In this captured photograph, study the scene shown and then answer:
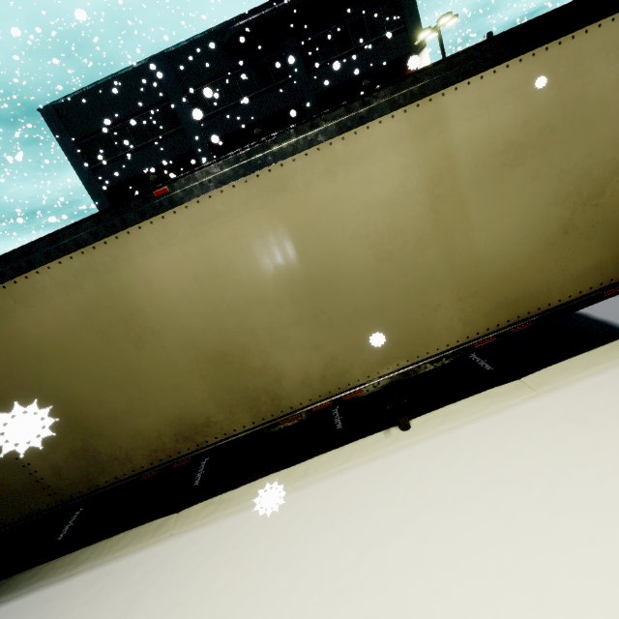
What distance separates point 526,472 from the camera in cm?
303

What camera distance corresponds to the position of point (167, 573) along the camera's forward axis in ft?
11.7

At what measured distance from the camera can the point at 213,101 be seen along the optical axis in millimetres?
20750

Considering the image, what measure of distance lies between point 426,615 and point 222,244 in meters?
3.51

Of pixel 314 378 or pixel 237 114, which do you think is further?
pixel 237 114

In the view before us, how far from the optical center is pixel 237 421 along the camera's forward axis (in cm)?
360

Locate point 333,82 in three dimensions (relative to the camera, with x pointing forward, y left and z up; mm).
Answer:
(20844, -1596, 15275)

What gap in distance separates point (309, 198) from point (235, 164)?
0.73m

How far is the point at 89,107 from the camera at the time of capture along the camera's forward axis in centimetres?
2022

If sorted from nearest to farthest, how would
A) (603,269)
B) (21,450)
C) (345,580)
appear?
1. (21,450)
2. (345,580)
3. (603,269)

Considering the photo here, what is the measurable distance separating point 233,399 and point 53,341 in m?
1.91

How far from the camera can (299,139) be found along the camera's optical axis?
2.76m

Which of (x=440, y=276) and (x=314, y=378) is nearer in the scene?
(x=440, y=276)

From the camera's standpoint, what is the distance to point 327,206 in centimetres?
296

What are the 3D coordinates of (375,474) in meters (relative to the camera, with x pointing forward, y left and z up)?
(3.67, -0.79, -1.96)

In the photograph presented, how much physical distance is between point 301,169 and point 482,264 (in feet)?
6.89

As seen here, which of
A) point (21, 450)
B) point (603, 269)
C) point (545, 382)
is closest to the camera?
point (21, 450)

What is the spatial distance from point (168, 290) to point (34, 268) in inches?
47.9

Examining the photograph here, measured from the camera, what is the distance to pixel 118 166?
21359 mm

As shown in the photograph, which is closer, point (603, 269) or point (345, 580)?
point (345, 580)

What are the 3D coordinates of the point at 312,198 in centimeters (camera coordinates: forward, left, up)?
(293, -3, 105)

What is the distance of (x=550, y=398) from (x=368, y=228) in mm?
3002

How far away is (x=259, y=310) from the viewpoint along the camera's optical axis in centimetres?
322
